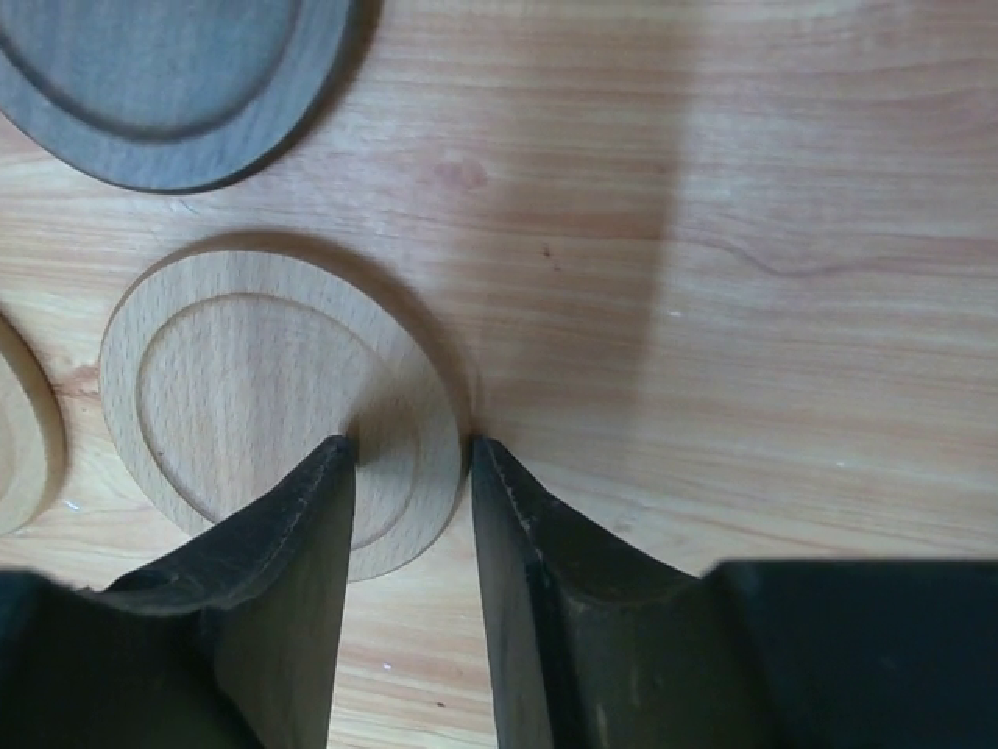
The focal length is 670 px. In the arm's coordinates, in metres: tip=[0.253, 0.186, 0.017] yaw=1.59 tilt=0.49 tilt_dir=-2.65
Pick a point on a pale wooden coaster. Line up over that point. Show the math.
Pale wooden coaster: pixel (258, 359)
Spot straight below the gripper: (394, 448)
Gap right in the picture ≈ -0.031 m
Gap up in the picture ≈ 0.019 m
Picture right, in the arm's axes = (cos(yaw), sin(yaw)) = (cos(1.59), sin(1.59)) = (-0.019, 1.000)
Picture up, in the arm's axes = (-sin(yaw), cos(yaw)) = (-1.000, -0.019)
Move = gap right × picture right + gap up × picture up = -0.031 × (-0.019, 1.000) + 0.019 × (-1.000, -0.019) = (-0.018, -0.031) m
Target = tip + move = (0.253, 0.186) + (-0.018, -0.031) = (0.235, 0.155) m
Length of the move = √((-0.018)² + (-0.031)²) = 0.036 m
Lined up before moving (within 0.02 m)? 0.036 ≥ 0.02, so no
